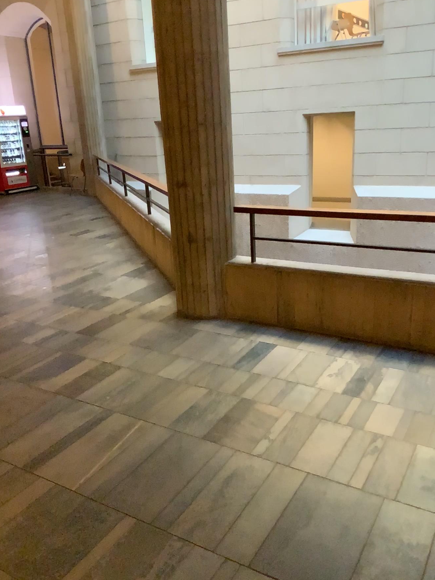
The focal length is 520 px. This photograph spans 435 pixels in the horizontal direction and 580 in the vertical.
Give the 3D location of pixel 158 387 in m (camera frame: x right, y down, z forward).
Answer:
(-0.37, 0.61, 3.29)

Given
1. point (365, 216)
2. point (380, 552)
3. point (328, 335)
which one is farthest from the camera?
point (328, 335)

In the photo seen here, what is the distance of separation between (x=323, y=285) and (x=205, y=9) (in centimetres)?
211

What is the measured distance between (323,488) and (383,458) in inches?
14.3

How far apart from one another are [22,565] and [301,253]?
296 centimetres

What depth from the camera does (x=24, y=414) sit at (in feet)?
9.96

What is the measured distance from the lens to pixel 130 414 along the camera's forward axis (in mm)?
2998

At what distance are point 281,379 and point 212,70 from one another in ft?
7.43

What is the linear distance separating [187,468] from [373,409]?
3.59 feet

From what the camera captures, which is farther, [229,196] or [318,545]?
[229,196]

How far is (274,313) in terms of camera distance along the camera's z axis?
409 centimetres

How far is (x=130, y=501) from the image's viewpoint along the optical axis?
232cm

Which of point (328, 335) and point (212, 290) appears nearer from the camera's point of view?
point (328, 335)

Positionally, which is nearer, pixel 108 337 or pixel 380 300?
pixel 380 300

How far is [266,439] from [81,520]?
980 mm

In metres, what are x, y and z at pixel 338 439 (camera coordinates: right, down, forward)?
(0.61, 0.75, 2.66)

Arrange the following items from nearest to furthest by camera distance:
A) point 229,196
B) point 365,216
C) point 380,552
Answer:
point 380,552 < point 365,216 < point 229,196

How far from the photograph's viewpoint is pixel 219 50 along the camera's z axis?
3.80m

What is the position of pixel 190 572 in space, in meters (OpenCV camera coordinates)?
(-0.10, 1.03, 1.93)

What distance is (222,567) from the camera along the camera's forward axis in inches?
76.7

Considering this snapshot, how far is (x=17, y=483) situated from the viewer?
2462mm

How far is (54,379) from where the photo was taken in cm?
343

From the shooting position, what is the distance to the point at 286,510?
7.25 feet
